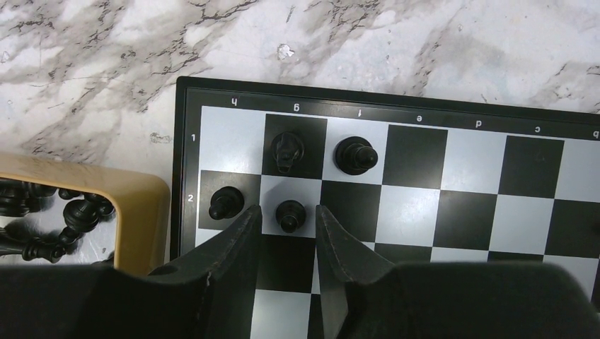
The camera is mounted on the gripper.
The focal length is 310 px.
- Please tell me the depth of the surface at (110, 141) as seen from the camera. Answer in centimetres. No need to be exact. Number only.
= 17
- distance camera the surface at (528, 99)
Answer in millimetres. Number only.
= 174
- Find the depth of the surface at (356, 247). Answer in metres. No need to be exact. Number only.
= 0.09
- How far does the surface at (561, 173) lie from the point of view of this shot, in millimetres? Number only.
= 162
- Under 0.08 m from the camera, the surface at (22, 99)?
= No.
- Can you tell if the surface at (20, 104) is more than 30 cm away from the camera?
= No.
